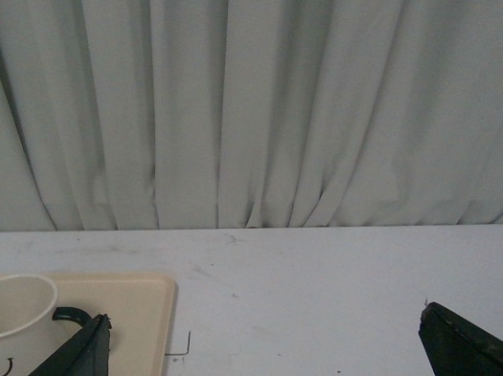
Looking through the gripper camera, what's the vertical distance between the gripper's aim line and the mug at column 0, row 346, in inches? 7.2 down
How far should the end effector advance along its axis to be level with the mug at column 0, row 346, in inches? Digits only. 6.3
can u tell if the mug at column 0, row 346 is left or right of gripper left
